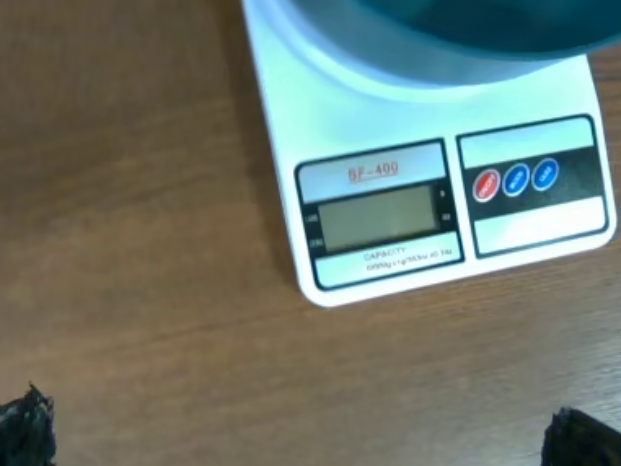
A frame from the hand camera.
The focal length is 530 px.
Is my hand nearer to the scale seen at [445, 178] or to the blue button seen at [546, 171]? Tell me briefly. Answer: Closer one's the scale.
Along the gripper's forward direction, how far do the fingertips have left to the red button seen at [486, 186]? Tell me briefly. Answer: 153 mm ahead.
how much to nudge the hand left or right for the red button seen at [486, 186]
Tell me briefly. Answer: About 81 mm right, I think.
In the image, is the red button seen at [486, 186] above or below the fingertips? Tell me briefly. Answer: In the image, the red button seen at [486, 186] is above the fingertips.
